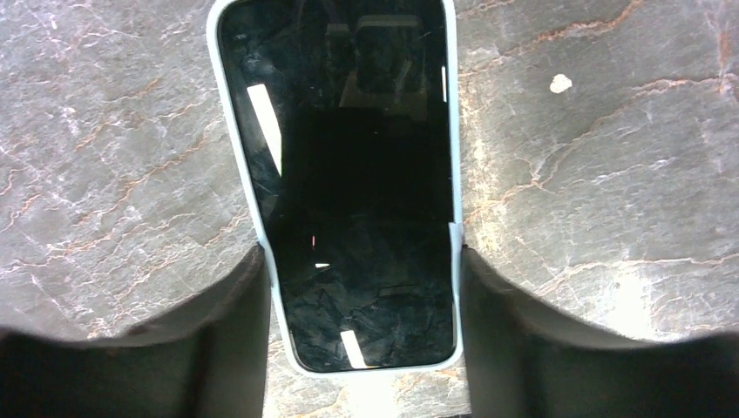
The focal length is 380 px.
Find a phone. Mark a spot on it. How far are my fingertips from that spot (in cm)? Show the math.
Where the fingertips would meet: at (371, 257), depth ≈ 14.9 cm
Phone: at (349, 157), depth ≈ 13.1 cm
Ahead = object depth − fingertip depth = 13.1 − 14.9 = -1.8 cm
Right of the fingertips ≈ -0.7 cm
Down from the fingertips ≈ -3.7 cm
Total distance = √(ahead² + right² + down²) = √((-1.8)² + (-0.7)² + (-3.7)²) = 4.2 cm
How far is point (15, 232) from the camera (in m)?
0.153
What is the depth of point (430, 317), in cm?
15.3
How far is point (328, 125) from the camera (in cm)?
12.8
